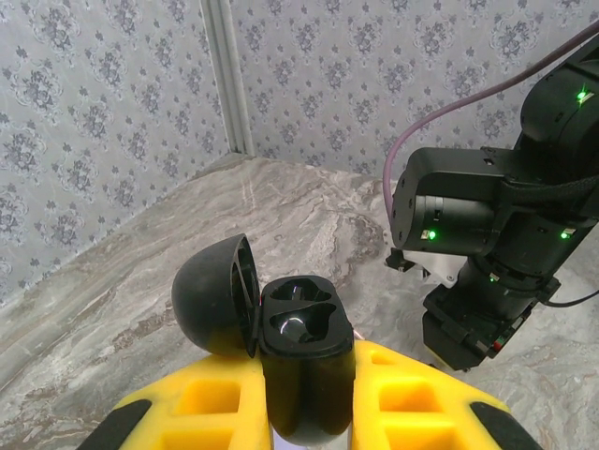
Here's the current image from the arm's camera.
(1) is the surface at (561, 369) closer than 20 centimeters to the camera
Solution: No
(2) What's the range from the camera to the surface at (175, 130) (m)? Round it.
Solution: The z-distance from the camera to the surface at (175, 130) is 0.72 meters.
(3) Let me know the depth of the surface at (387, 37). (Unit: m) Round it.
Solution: The distance from the camera to the surface at (387, 37) is 0.62 meters.
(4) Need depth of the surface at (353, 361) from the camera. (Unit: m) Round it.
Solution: In this image, the depth of the surface at (353, 361) is roughly 0.07 meters.
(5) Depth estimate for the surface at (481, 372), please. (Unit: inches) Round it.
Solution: In camera coordinates, the surface at (481, 372) has a depth of 14 inches.
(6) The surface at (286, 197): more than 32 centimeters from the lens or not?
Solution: Yes
